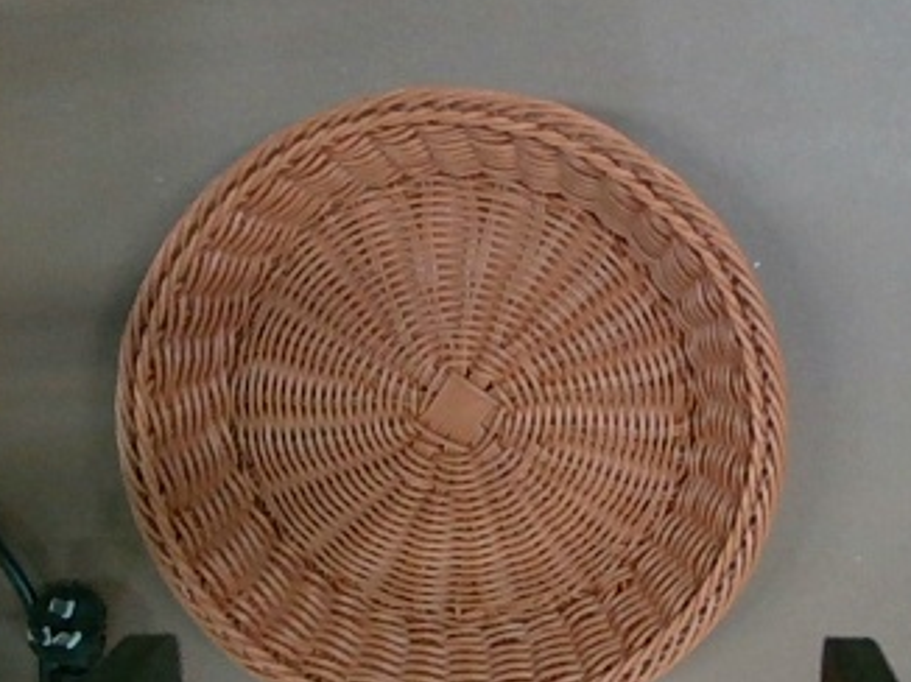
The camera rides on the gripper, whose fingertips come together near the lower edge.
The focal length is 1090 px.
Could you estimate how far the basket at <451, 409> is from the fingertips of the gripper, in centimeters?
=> 35.8 cm
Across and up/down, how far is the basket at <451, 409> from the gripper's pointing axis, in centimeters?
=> 5.3 cm left / 5.6 cm down
